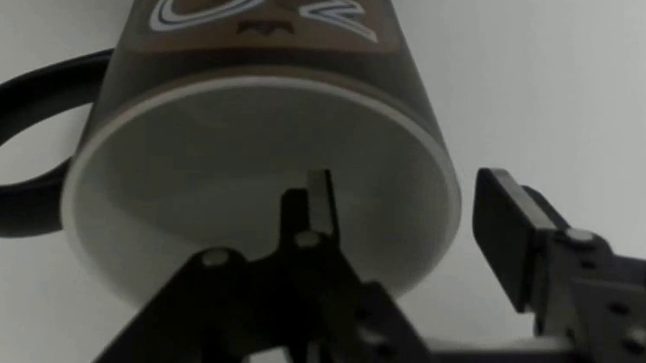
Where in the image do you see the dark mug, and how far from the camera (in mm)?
(263, 9), 125 mm

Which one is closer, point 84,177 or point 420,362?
point 420,362

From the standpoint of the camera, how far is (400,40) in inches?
5.77

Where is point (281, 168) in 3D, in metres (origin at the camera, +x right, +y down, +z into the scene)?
(-0.015, -0.005, 0.211)

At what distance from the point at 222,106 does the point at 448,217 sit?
0.338 feet

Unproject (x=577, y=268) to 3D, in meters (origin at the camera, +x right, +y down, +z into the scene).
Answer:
(0.049, 0.016, 0.119)

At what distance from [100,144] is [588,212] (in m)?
0.236

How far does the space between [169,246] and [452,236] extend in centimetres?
7.9

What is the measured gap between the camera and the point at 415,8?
199 mm

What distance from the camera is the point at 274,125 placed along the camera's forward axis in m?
0.212

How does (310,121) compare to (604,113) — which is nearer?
(310,121)

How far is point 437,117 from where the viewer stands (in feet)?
0.769

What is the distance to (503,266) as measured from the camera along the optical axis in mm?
153

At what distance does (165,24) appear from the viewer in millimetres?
129

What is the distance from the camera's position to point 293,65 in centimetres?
11.1

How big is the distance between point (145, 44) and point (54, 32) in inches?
3.42

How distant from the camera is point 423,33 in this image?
8.12 inches

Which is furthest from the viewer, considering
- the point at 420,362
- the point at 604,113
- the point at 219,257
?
the point at 604,113
